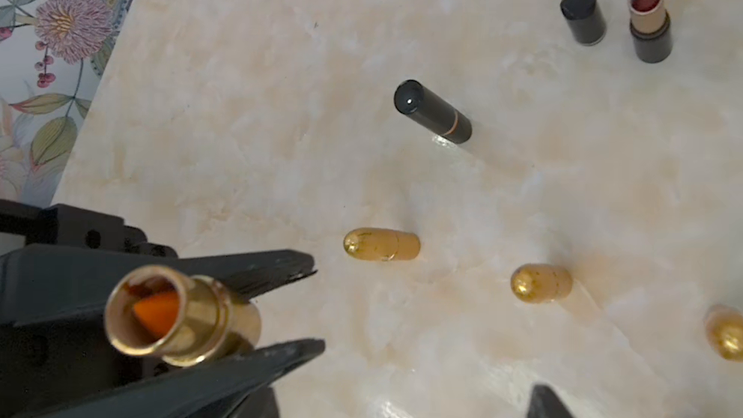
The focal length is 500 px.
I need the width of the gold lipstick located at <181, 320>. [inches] 0.9 inches
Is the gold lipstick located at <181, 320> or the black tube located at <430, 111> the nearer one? the gold lipstick
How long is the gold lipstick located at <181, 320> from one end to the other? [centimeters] 3.8 centimeters
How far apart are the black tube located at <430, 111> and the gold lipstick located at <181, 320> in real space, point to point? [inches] 7.6 inches
